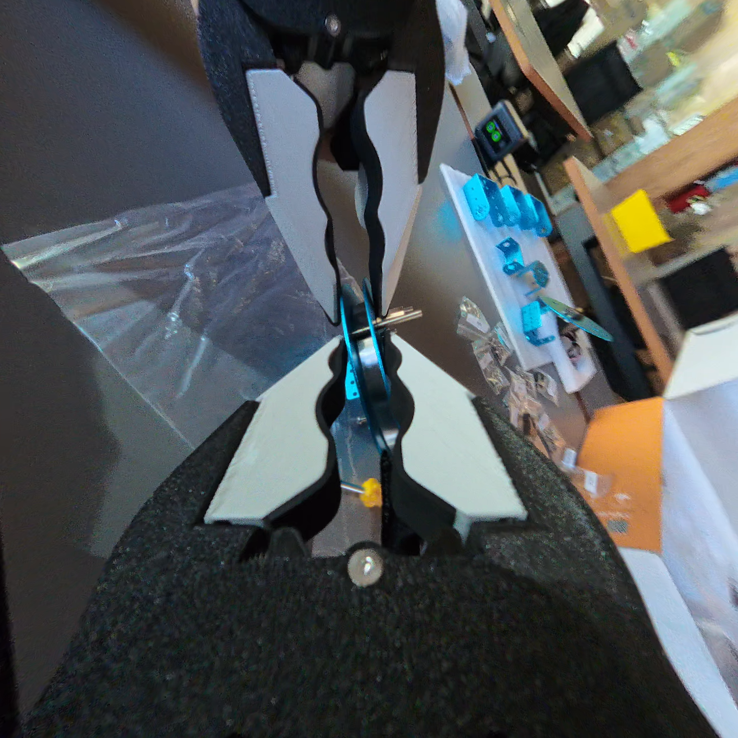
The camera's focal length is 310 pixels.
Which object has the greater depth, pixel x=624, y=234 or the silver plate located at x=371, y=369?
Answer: Pixel x=624, y=234 is farther.
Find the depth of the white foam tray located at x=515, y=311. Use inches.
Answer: 16.9 inches.
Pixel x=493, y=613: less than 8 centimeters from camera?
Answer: Yes.
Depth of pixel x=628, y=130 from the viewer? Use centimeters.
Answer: Approximately 318.8 centimeters.
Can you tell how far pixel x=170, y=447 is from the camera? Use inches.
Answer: Pixel x=170, y=447 sits about 6.1 inches away.
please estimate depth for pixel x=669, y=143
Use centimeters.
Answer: Estimated at 184.2 centimeters.
